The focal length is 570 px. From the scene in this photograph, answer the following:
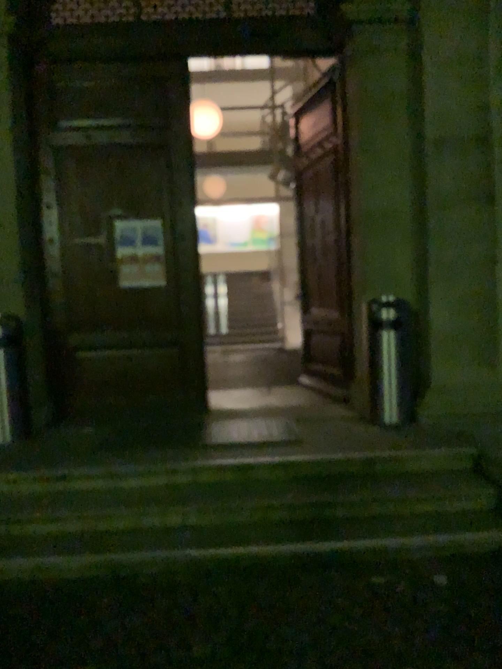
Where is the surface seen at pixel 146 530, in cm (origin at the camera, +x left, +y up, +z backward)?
(63, -123, -343)

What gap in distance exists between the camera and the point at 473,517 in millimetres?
3471

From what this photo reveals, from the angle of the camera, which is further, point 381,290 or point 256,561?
point 381,290

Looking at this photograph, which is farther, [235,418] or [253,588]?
[235,418]

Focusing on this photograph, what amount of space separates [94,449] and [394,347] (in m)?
2.52

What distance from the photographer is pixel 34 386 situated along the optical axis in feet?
15.5

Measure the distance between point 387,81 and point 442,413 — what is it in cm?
286

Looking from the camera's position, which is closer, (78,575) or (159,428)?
(78,575)

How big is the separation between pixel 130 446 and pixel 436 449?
223 cm

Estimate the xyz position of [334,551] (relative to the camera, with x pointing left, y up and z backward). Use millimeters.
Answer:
(-480, -1271, -3217)

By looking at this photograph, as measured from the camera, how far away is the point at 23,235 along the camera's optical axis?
491 centimetres

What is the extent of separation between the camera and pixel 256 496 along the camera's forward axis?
12.0 ft

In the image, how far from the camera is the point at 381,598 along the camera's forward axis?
9.28 ft

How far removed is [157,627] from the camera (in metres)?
2.67

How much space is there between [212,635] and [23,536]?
1.44 m

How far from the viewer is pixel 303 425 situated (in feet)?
15.1

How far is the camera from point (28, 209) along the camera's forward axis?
4996 millimetres

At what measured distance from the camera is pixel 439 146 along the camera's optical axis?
15.1 ft

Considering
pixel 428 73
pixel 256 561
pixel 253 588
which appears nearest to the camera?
pixel 253 588

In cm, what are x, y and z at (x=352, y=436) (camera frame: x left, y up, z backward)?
(-79, -84, -436)

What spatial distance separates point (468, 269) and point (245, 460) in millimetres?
2383

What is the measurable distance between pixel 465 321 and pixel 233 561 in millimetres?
2750

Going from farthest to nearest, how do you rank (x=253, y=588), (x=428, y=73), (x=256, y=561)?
(x=428, y=73) > (x=256, y=561) > (x=253, y=588)
